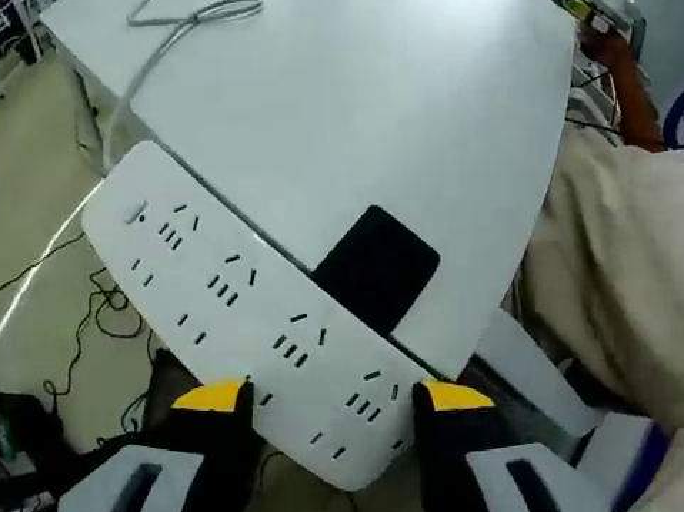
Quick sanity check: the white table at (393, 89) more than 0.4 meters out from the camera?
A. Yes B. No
B
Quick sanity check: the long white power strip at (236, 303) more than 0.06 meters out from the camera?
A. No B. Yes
B
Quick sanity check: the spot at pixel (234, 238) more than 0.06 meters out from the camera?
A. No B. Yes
B
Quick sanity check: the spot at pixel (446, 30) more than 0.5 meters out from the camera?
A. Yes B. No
B
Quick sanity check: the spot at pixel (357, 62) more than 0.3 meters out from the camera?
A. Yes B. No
B
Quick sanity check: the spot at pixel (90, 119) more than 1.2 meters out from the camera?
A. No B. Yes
A
